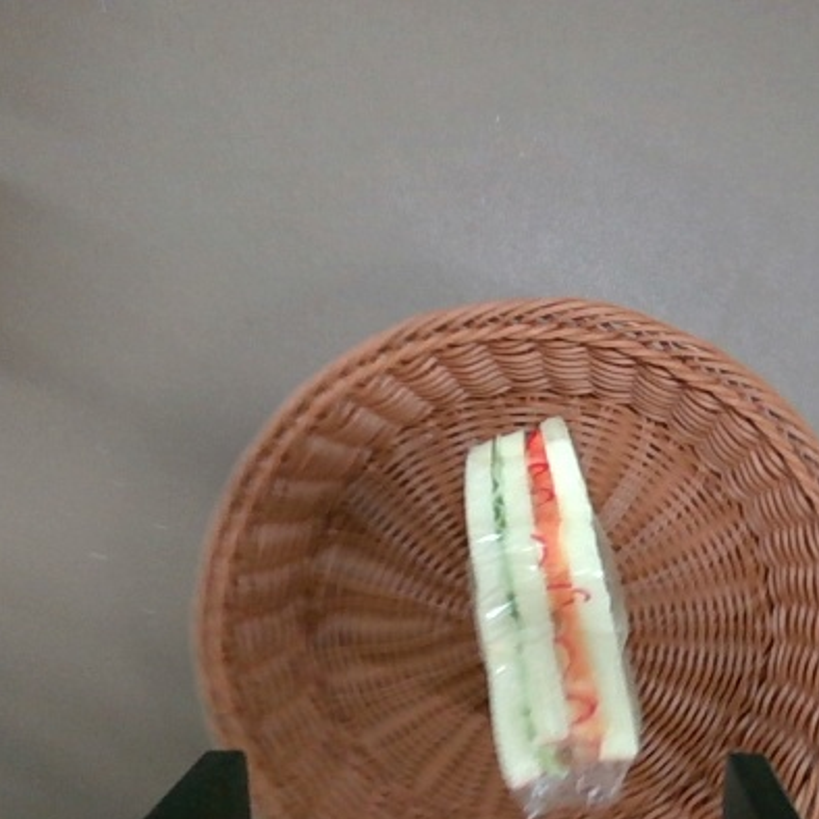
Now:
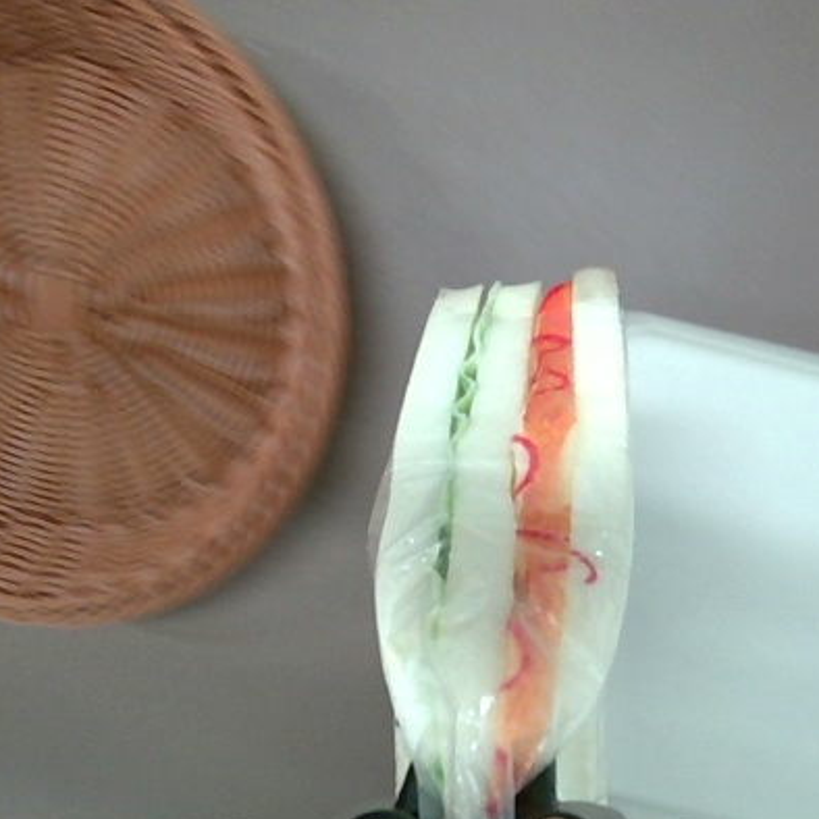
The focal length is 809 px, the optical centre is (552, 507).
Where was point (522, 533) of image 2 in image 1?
out of view
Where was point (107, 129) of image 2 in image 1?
[638, 476]
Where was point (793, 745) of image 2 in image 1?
out of view
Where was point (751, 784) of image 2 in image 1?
out of view
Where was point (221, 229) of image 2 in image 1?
[719, 589]
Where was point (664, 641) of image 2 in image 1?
out of view
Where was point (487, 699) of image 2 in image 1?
out of view
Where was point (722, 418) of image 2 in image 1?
out of view
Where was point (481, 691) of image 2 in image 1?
out of view
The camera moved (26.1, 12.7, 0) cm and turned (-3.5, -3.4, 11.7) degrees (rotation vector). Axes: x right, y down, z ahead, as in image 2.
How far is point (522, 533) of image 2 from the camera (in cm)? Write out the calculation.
In image 1: out of view, so can't triangulate
Depth by eye: about 14.2 cm
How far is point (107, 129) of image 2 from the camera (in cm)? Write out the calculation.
In image 1: (638, 476)
Lens distortion: small
With the camera's turn undone = (638, 476) rotated by (3.5, 3.4, -11.7) degrees = (674, 404)
Parallax in x = 674 - 107 = 567 px
Pixels from centre = 674 - 552 = 122 px
Depth = (focal length * move right - pixels from centre * move ahead) / parallax = (809 * 26.1 - 122 * 0) / 567 = (21114.9 - 0) / 567 = 21114.9 / 567 = 37.2 cm
